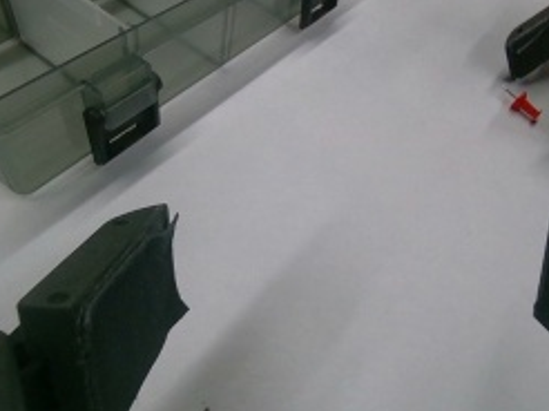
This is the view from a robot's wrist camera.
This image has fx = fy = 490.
If this photo were flipped top to bottom, which half would the small red push pin at (523, 106) appear in, right or left? right
Would the lens need a shorter focus distance for the small red push pin at (523, 106) than for the latch at (121, 88)? no
Reading this image like a line of English text, which would you reach first, the latch at (121, 88) or the small red push pin at (523, 106)? the latch
Where would you grab the latch at (121, 88), its right or left side, to pull it out toward the nearest side edge of the image? left
If the small red push pin at (523, 106) gets picked up only if it is not closer to the camera than the latch at (121, 88), does the small red push pin at (523, 106) get picked up? yes
